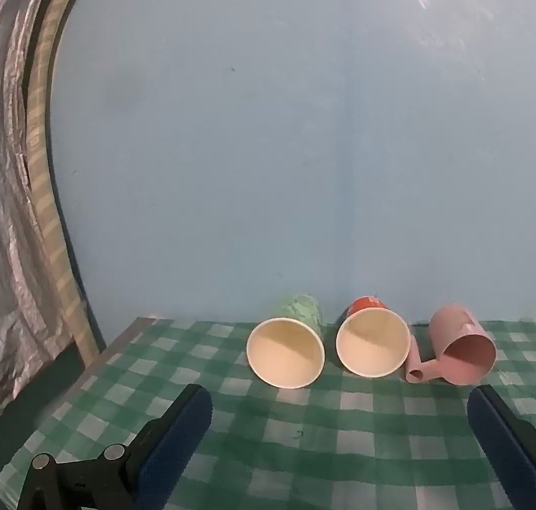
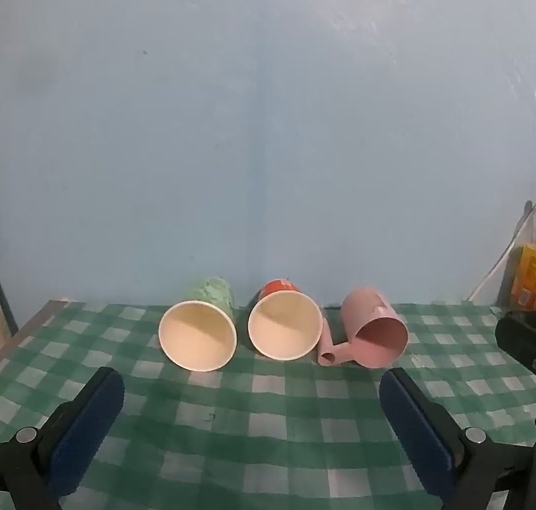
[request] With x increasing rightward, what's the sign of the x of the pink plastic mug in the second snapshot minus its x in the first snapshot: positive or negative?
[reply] negative
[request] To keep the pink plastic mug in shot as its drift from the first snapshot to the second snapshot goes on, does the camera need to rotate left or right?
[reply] left
